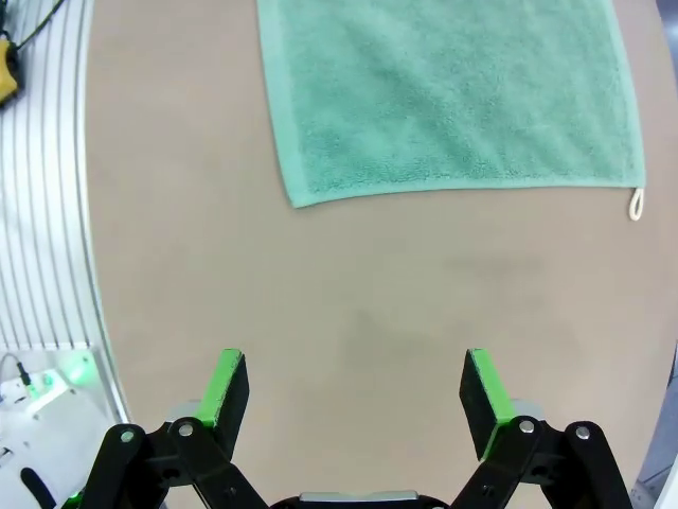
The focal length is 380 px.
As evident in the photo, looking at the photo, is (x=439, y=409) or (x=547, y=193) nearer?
(x=547, y=193)

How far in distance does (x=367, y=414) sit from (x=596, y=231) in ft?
0.854

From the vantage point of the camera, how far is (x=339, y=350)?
0.294 metres

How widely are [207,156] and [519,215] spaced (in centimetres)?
24.7

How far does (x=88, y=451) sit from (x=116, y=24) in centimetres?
49.1

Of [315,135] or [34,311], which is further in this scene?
[34,311]

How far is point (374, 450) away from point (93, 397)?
14.98 inches

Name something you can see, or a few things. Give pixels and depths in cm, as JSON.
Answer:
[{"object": "towel", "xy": [451, 91], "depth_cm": 26.5}]

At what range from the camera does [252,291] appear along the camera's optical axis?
0.927ft

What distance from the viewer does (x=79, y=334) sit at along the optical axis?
0.420 meters

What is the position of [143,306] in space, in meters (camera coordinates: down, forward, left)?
(0.035, 0.279, 0.160)

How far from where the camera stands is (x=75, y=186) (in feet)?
1.275

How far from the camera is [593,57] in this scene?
0.864 feet

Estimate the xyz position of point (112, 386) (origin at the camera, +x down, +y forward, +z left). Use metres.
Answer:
(0.165, 0.433, 0.308)

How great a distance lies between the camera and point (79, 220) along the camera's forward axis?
0.396 meters

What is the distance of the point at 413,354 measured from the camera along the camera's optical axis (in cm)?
29.8

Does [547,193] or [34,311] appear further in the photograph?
[34,311]

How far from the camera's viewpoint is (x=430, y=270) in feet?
0.944
